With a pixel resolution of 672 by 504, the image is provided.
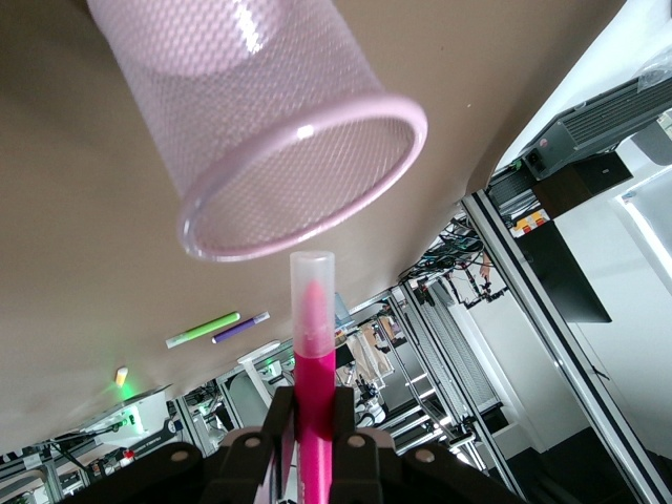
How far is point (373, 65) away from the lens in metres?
0.26

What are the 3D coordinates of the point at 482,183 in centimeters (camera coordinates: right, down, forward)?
(26.5, -13.6, 75.2)

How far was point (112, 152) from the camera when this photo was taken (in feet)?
0.72

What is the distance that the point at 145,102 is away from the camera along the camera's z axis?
12.7 centimetres

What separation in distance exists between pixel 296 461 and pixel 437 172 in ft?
1.53

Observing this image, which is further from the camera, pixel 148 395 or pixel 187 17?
pixel 148 395

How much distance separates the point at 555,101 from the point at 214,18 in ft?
1.81

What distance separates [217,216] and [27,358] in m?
0.44

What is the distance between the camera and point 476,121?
17.31 inches

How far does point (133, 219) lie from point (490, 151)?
48.2 centimetres

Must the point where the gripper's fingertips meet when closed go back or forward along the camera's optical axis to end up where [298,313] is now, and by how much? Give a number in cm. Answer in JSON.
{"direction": "back", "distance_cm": 2.8}

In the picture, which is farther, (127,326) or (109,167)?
(127,326)

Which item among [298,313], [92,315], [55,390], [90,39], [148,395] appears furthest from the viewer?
[148,395]

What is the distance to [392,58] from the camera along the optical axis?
26.1 cm

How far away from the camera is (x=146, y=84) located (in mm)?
124

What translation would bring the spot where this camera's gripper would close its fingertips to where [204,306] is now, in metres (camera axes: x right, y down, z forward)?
(-0.191, 0.012, 0.441)

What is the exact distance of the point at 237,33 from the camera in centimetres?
11.1

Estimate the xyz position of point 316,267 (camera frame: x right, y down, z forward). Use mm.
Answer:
(-7, 3, 130)

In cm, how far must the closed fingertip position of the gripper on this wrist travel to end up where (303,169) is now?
10.2

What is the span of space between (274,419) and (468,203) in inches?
27.88

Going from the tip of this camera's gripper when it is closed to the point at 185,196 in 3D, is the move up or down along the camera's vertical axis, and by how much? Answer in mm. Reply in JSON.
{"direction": "up", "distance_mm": 79}

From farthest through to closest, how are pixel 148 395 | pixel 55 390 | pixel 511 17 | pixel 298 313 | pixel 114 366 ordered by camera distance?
pixel 148 395 > pixel 114 366 > pixel 55 390 > pixel 511 17 > pixel 298 313

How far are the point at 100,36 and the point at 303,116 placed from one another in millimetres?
112

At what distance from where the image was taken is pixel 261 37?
11.1 cm

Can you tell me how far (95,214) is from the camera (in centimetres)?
26.3

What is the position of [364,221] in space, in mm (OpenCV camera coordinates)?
(38, -52, 602)

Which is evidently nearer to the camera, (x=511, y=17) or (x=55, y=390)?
(x=511, y=17)
